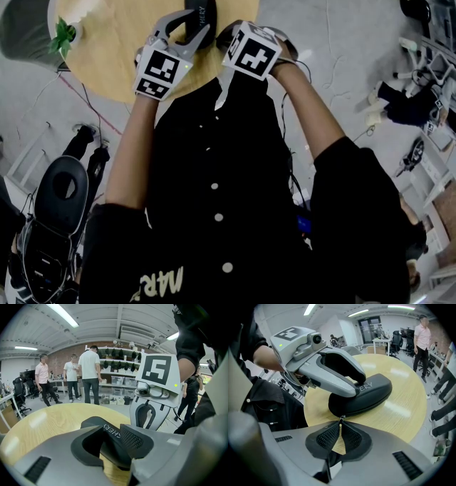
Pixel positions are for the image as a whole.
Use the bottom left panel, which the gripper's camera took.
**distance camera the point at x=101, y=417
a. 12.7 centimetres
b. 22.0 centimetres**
b

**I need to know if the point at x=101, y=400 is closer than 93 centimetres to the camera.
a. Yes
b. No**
b

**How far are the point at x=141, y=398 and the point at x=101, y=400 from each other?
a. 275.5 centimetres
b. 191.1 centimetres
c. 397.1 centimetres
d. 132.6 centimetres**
b

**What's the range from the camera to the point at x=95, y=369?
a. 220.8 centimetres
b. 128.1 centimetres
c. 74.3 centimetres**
b

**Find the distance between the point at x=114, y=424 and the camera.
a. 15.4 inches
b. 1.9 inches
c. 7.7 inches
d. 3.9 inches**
c

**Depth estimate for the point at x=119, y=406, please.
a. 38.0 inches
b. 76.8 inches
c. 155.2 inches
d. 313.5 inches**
b

